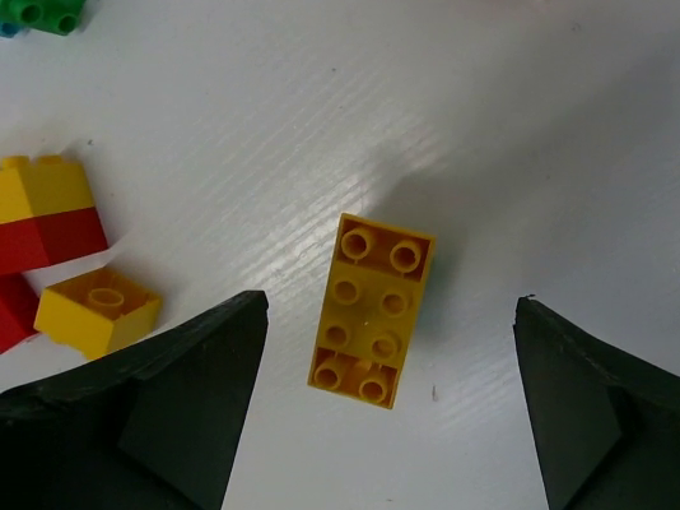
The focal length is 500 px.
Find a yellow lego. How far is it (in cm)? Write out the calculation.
Pixel: (380, 265)
Edge pixels: (346, 395), (389, 227)
Span in pixels = √((389 - 346)² + (395 - 227)²) = 173 px
True span ≈ 6.1 cm
Distance = focal length · true span / span in pixels = 500 · 6.1 / 173 = 17.6 cm
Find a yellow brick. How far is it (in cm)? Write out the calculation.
Pixel: (46, 186)
Edge pixels: (38, 160), (47, 214)
Span in pixels = √((47 - 38)² + (214 - 160)²) = 55 px
True span ≈ 2.1 cm
Distance = focal length · true span / span in pixels = 500 · 2.1 / 55 = 19.1 cm
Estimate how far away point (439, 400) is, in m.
0.212
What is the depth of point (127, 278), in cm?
22.1
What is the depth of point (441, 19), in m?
0.179
